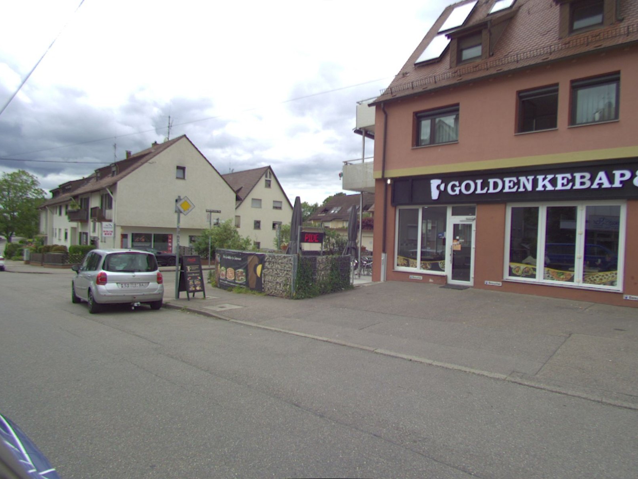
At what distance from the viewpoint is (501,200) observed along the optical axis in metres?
12.0

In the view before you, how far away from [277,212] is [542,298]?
44514 mm

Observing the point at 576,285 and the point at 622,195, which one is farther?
the point at 576,285

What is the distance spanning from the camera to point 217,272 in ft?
57.7

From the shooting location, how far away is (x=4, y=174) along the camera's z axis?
6075 cm

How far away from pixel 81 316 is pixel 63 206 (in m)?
44.1

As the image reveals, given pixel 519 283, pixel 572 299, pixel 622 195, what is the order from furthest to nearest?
pixel 519 283 → pixel 572 299 → pixel 622 195

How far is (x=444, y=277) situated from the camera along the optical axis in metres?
13.3

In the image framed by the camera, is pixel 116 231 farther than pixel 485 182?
Yes

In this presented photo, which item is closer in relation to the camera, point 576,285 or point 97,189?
point 576,285

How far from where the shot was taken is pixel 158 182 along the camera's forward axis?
32.8 metres

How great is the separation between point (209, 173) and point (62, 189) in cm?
2758

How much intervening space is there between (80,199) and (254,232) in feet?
63.1

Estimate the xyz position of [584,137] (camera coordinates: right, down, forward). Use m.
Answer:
(7.10, -2.65, 10.43)

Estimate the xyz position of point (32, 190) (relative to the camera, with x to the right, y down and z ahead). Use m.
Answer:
(-43.84, -7.30, 62.13)

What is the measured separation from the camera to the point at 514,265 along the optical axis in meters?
11.9

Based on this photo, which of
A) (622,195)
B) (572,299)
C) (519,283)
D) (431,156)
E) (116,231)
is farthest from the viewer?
(116,231)

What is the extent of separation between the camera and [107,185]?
108 ft

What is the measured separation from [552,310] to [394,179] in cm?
698

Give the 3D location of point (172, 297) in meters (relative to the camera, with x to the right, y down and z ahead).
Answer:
(-4.67, 1.80, 12.85)

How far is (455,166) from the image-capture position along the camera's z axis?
1292 cm

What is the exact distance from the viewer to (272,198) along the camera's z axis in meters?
53.0

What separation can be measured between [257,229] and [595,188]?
150 feet
